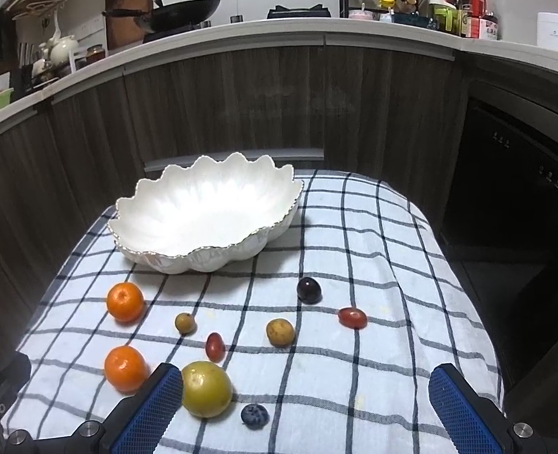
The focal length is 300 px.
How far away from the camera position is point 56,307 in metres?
0.333

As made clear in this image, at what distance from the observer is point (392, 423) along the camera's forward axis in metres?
0.187

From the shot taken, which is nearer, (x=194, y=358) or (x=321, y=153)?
(x=194, y=358)

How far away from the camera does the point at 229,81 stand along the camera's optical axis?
759 mm

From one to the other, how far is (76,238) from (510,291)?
1441mm

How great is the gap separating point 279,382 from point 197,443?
0.092 m

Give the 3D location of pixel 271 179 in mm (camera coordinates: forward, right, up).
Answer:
(486, -12, 78)

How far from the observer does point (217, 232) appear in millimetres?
438

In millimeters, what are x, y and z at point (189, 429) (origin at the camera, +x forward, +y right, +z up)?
(203, -81, -166)

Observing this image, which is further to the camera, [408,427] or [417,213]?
[417,213]

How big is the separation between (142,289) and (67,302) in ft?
0.428

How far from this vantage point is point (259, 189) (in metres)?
0.500

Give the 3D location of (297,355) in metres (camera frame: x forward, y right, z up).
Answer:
(0.262, 0.017, -0.119)

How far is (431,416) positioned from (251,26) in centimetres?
83.6

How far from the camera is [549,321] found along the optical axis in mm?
351

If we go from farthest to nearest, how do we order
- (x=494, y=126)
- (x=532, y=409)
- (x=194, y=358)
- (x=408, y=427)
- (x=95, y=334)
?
(x=494, y=126)
(x=532, y=409)
(x=95, y=334)
(x=194, y=358)
(x=408, y=427)

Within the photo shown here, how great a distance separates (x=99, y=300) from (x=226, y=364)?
0.213 meters

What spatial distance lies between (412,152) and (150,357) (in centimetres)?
84.0

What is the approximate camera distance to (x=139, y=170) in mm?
935

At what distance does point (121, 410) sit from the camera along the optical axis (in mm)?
68

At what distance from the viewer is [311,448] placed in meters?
0.182

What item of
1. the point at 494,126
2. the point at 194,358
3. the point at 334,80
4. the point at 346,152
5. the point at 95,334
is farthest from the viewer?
the point at 346,152

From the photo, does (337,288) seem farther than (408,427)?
Yes
